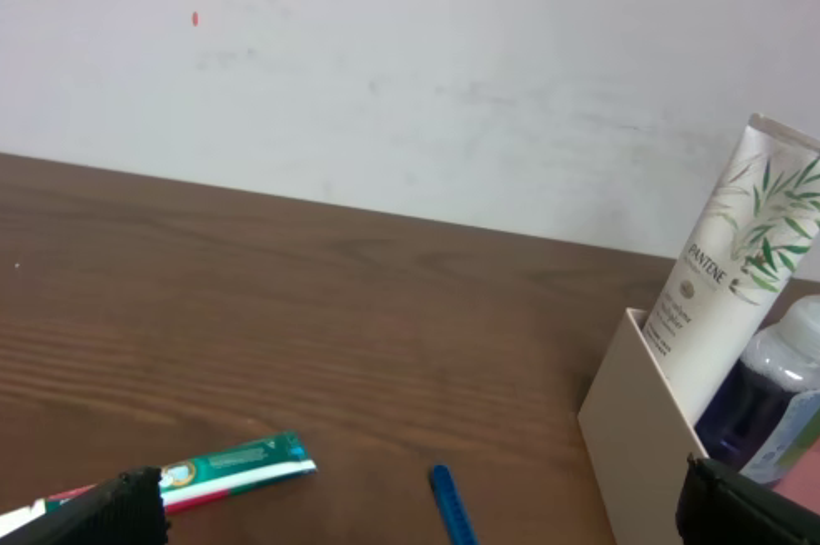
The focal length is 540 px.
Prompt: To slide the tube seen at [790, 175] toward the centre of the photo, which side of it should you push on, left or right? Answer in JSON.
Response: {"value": "right"}

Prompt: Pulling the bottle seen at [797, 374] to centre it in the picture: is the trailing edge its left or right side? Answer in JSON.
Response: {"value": "right"}

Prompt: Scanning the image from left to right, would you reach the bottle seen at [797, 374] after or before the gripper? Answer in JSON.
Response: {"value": "after"}

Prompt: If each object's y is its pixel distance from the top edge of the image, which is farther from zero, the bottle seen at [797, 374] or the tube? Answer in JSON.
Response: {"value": "the bottle"}

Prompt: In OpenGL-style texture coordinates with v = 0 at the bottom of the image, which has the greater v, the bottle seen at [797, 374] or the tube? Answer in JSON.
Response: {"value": "the tube"}

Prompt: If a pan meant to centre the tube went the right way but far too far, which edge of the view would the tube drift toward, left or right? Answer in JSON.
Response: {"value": "left"}

